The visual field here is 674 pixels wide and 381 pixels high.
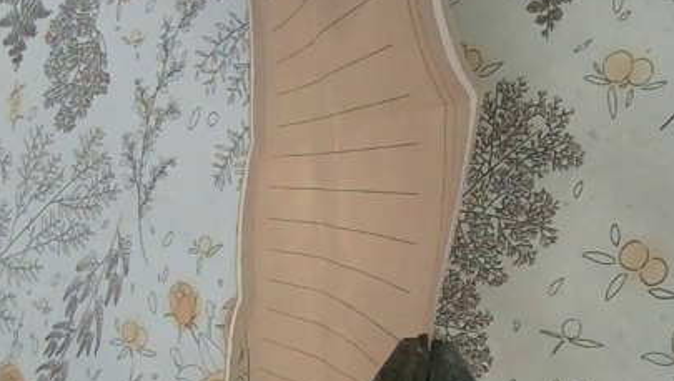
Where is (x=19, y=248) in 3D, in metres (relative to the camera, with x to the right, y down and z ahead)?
(-0.167, 0.032, 0.407)

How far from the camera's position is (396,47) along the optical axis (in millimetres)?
174

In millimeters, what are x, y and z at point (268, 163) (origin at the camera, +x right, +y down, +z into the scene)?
(-24, -9, 270)

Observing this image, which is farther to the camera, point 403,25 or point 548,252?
point 548,252

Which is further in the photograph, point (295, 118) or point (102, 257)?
point (102, 257)

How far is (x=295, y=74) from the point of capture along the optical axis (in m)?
0.245

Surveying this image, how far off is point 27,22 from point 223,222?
17.9 centimetres

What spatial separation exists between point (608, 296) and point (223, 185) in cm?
17.3

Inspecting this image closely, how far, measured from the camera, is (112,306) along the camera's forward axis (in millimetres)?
359

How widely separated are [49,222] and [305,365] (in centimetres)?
20.9

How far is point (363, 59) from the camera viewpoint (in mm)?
193

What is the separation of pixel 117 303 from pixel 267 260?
0.386ft

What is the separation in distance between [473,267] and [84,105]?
228 mm

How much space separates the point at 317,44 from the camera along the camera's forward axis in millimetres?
225

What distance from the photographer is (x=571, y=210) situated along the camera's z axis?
9.00 inches

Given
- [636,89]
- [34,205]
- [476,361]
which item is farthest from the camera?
[34,205]

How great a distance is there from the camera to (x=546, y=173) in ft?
0.771

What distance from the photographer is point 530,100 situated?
0.241 m

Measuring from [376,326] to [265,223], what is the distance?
0.099 metres

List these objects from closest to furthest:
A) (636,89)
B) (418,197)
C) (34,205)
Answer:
(418,197), (636,89), (34,205)

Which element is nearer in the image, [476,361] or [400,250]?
[400,250]

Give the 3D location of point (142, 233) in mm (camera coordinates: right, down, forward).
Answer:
(-89, 21, 350)

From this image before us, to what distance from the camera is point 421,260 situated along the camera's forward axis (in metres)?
0.161
